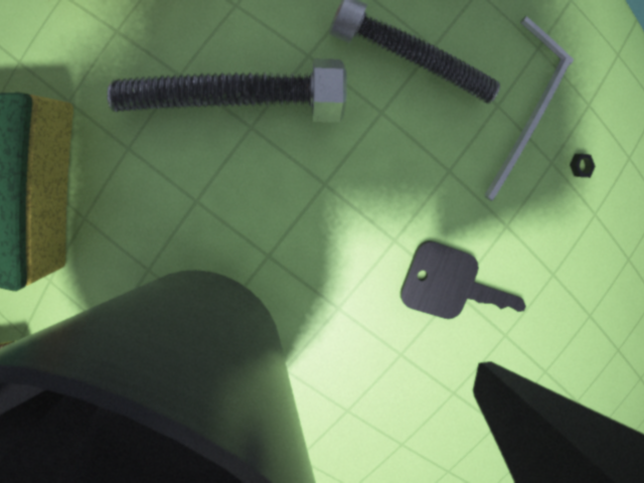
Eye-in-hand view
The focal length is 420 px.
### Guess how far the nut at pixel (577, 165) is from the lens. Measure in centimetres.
15

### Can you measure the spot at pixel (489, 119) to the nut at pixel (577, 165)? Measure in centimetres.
4

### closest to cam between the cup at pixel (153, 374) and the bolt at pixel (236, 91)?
cup

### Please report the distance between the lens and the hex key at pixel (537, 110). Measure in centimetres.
15

